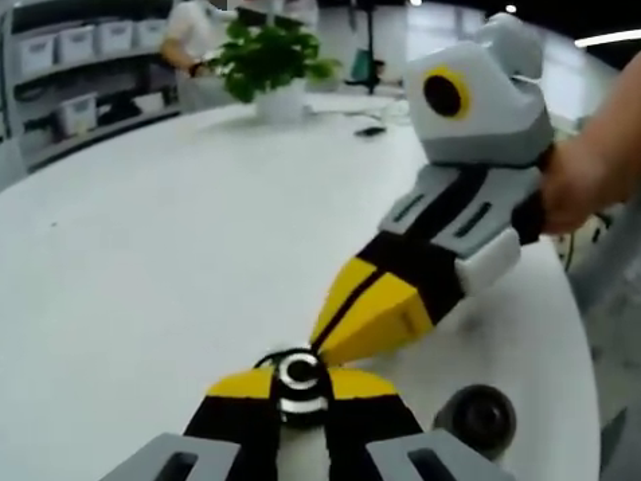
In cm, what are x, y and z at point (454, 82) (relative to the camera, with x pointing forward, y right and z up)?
(11.1, 6.6, 7.5)

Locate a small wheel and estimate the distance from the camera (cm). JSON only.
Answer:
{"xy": [297, 372], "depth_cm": 12.6}

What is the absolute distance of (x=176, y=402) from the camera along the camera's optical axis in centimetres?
11.9

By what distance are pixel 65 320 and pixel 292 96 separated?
75.0cm

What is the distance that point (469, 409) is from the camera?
10.1 cm

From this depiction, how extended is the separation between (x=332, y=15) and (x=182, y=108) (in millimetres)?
3622

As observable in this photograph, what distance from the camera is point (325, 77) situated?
0.706 m

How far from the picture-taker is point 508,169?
11.8 cm

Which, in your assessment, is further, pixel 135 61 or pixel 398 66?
pixel 398 66

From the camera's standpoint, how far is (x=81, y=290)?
17.8 centimetres

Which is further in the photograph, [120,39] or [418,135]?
[120,39]

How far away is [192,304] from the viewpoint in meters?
0.181

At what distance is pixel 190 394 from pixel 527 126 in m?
0.213

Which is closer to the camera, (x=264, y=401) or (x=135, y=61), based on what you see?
(x=264, y=401)

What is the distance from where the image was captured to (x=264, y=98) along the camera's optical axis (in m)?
0.717

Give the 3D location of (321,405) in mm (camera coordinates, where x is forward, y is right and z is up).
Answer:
(114, 2, -74)

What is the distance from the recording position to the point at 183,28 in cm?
107.7

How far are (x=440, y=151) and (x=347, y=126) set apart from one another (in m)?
0.613
